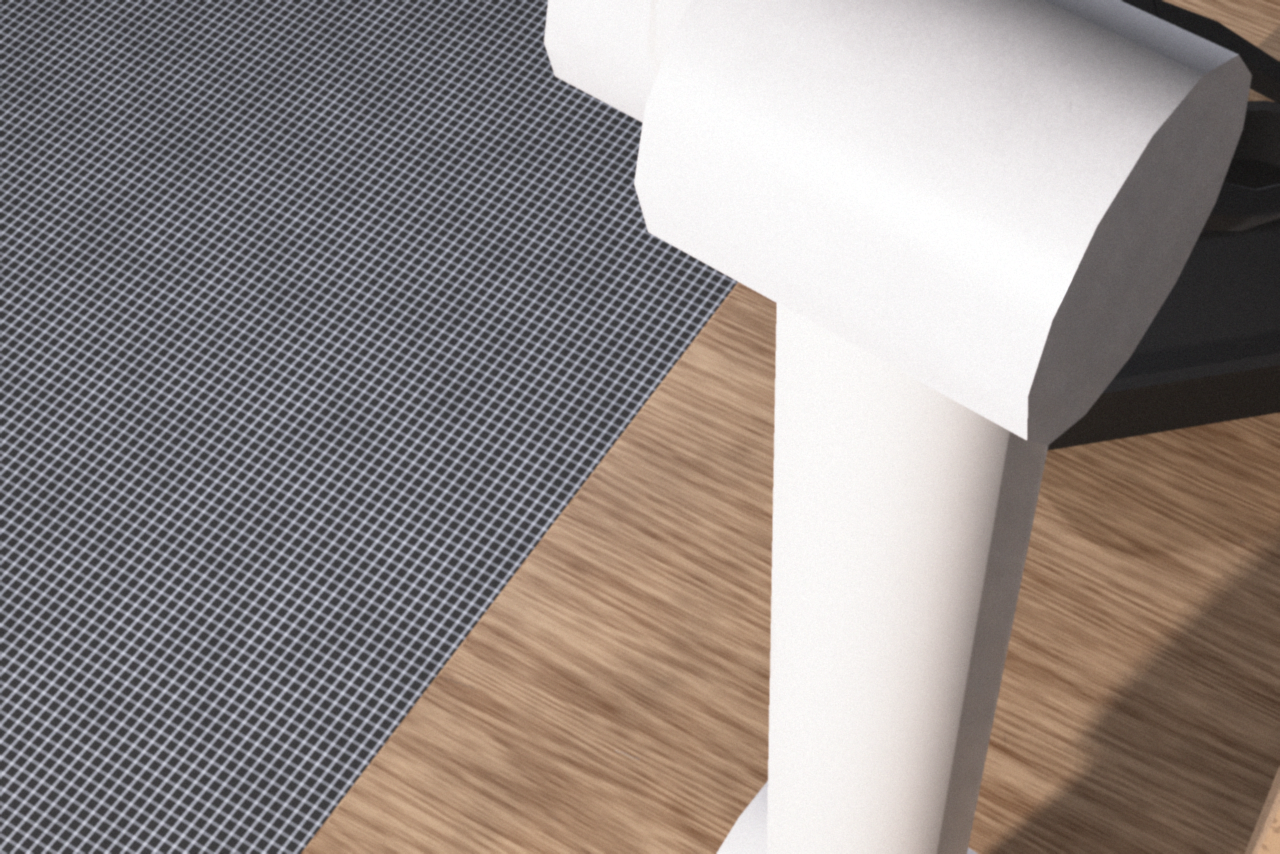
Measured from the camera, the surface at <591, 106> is 98.8 inches away.
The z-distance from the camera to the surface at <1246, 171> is 45.9 inches.
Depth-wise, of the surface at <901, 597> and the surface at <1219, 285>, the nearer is the surface at <901, 597>.
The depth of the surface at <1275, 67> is 32.4 inches.
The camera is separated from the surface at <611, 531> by 40.7 inches.
